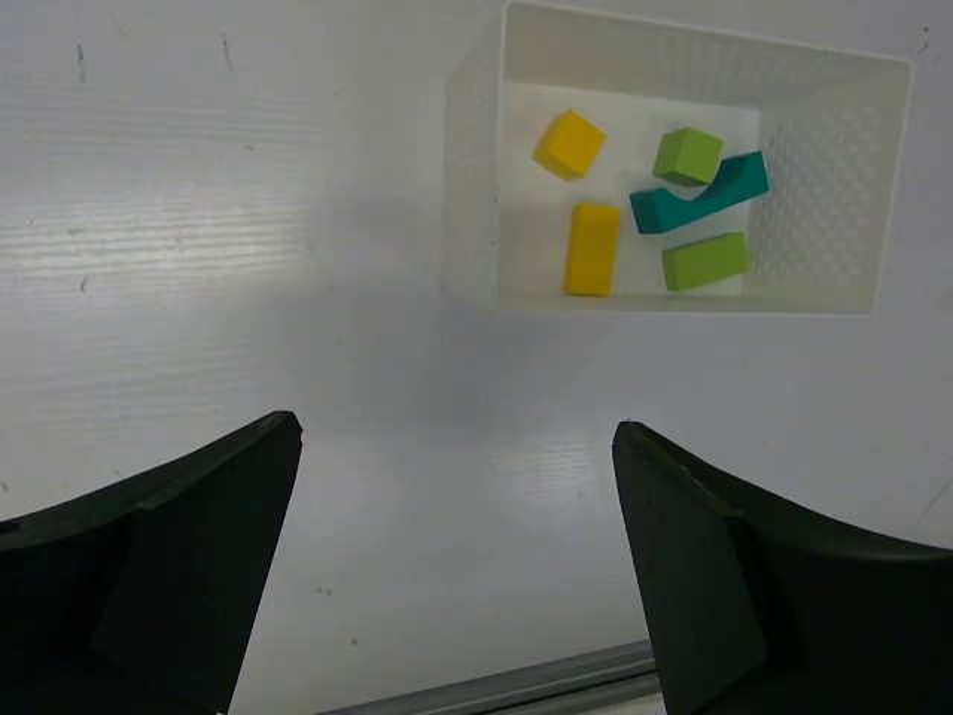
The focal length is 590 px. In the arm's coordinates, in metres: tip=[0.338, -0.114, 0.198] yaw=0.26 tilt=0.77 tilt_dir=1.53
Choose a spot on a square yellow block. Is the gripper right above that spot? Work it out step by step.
Square yellow block: at (571, 145)
Where the gripper would land: (376, 342)
Offset right in the picture ≈ 0.102 m
Offset up in the picture ≈ 0.106 m
Picture right, in the arm's axes = (cos(yaw), sin(yaw)) = (cos(0.26), sin(0.26)) = (0.966, 0.257)
Picture up, in the arm's axes = (-sin(yaw), cos(yaw)) = (-0.257, 0.966)
Move = offset right × picture right + offset up × picture up = 0.102 × (0.966, 0.257) + 0.106 × (-0.257, 0.966) = (0.071, 0.129) m
Goal = tip + move = (0.338, -0.114) + (0.071, 0.129) = (0.409, 0.015) m
Distance to move = √(0.071² + 0.129²) = 0.147 m
Lined up (within 0.02 m)? 0.147 ≥ 0.02, so no
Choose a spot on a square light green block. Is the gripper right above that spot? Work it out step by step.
Square light green block: at (690, 152)
Where the gripper would land: (376, 342)
Offset right in the picture ≈ 0.173 m
Offset up in the picture ≈ 0.106 m
Picture right, in the arm's axes = (cos(yaw), sin(yaw)) = (cos(0.26), sin(0.26)) = (0.966, 0.257)
Picture up, in the arm's axes = (-sin(yaw), cos(yaw)) = (-0.257, 0.966)
Move = offset right × picture right + offset up × picture up = 0.173 × (0.966, 0.257) + 0.106 × (-0.257, 0.966) = (0.140, 0.147) m
Goal = tip + move = (0.338, -0.114) + (0.140, 0.147) = (0.478, 0.033) m
Distance to move = √(0.140² + 0.147²) = 0.203 m
Lined up (within 0.02 m)? 0.203 ≥ 0.02, so no
